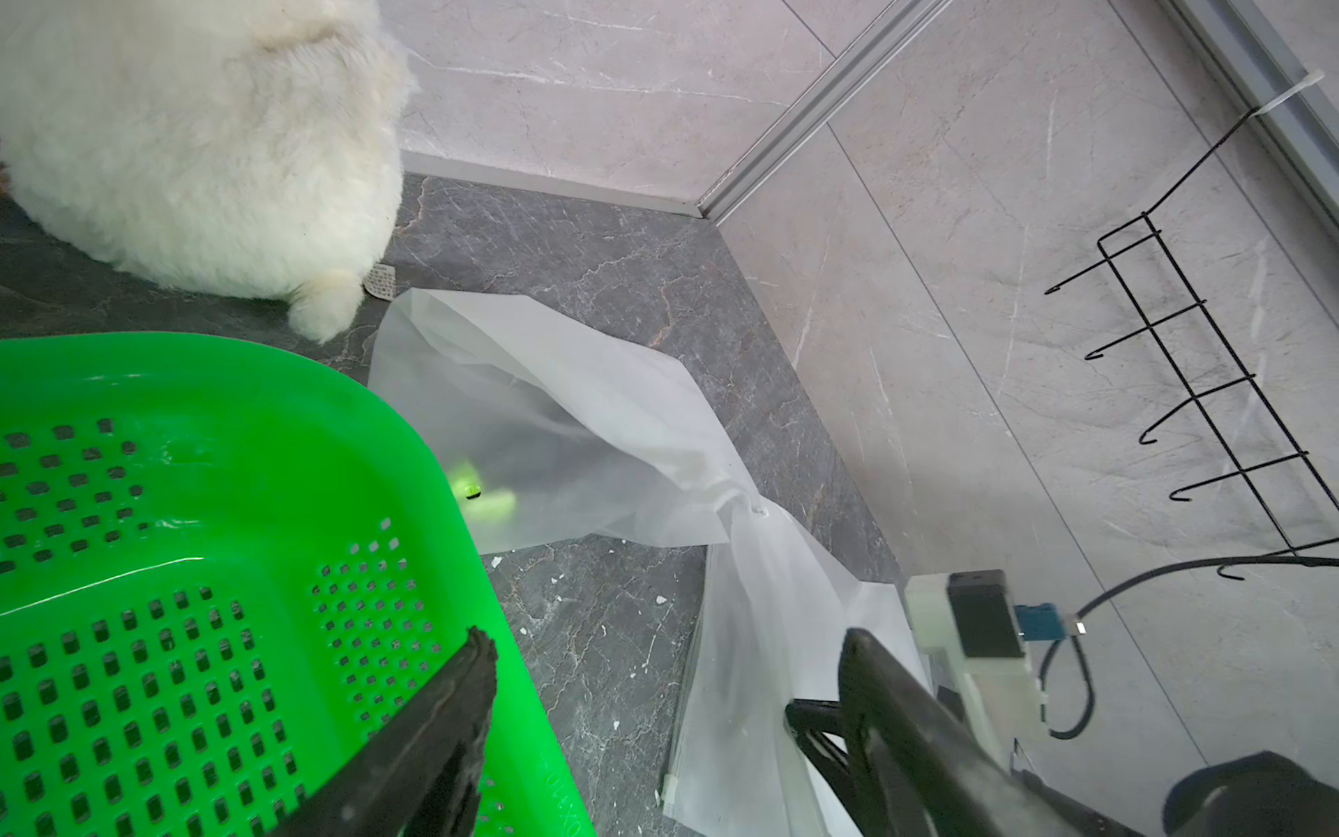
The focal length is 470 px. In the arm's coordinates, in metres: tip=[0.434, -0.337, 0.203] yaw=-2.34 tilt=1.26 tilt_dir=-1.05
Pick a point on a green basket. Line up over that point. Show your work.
Green basket: pixel (244, 579)
Spot straight below the gripper: (398, 744)
Error right in the image ≈ -0.077 m
Error up in the image ≈ 0.047 m
Image right, in the arm's axes = (cos(yaw), sin(yaw)) = (cos(-2.34), sin(-2.34)) = (-0.696, -0.718)
Image up, in the arm's axes = (-sin(yaw), cos(yaw)) = (0.718, -0.696)
Move = error right * image right + error up * image up = -0.077 * (-0.696, -0.718) + 0.047 * (0.718, -0.696) = (0.087, 0.023) m
Target = tip + move = (0.434, -0.337) + (0.087, 0.023) = (0.521, -0.314) m
Length of the move = sqrt(0.087^2 + 0.023^2) = 0.090 m
Already lined up (within 0.02 m)? 0.090 >= 0.02, so no
